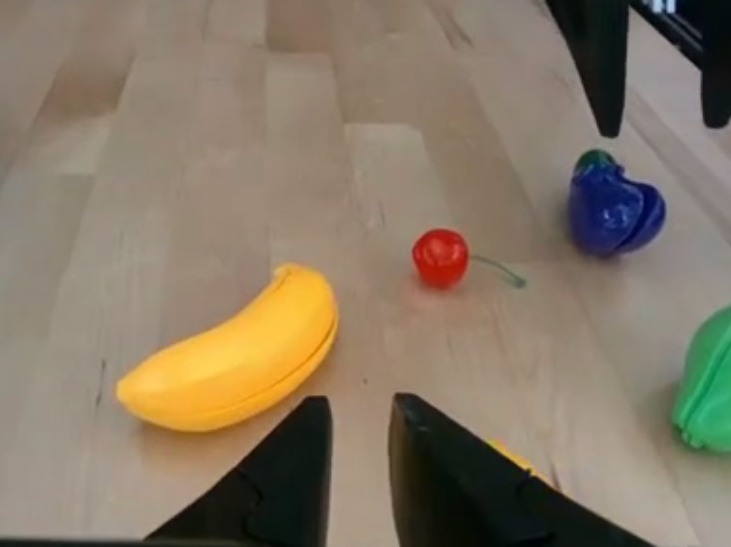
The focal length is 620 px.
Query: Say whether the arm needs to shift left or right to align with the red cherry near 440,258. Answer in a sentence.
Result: For alignment with the red cherry near 440,258, the direction of travel is right.
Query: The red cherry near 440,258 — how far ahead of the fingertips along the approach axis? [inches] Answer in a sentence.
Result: In the pointing direction, the distance still to close between the jaws and the red cherry near 440,258 is 6.5 in.
